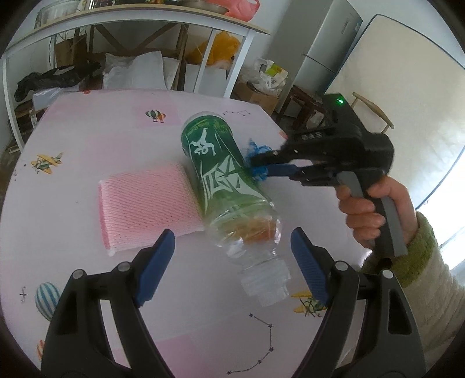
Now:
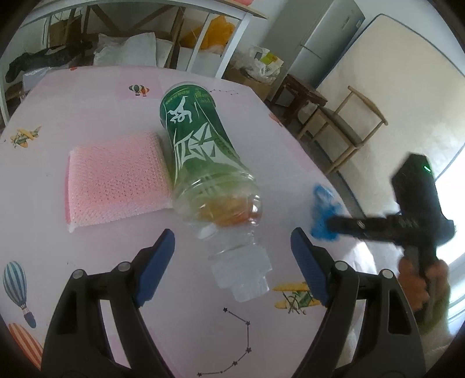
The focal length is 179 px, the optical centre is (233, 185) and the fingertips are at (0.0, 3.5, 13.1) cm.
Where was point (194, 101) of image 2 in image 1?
[214, 133]
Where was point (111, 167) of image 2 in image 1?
[144, 197]
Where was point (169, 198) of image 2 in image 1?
[201, 223]
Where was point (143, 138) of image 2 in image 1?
[170, 169]
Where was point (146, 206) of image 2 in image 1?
[180, 231]
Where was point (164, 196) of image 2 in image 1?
[196, 222]
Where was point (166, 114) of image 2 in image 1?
[189, 145]
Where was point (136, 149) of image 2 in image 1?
[165, 180]
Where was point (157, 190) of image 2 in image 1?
[189, 217]
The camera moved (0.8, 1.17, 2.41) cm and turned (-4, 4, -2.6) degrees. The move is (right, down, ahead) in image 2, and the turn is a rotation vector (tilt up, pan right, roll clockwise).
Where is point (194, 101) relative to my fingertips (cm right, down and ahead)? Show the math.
Match in image 1: (214, 133)
Lens distortion: too large to triangulate
Depth by eye ≈ 15.8 cm
Right of the camera ≈ -3.8 cm
Down from the camera ≈ -8.2 cm
Offset = (right, down, depth) - fingertips = (-3.8, -8.2, 15.8) - (0.0, 3.5, 13.1) = (-3.8, -11.7, 2.7) cm
Would closing now pinch that exact spot? no
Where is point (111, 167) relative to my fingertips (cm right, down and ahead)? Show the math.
Match in image 1: (144, 197)
Lens distortion: too large to triangulate
Depth by eye ≈ 12.0 cm
Right of the camera ≈ -9.9 cm
Down from the camera ≈ -1.5 cm
Offset = (right, down, depth) - fingertips = (-9.9, -1.5, 12.0) - (0.0, 3.5, 13.1) = (-9.9, -5.0, -1.1) cm
Would closing now pinch that exact spot? no
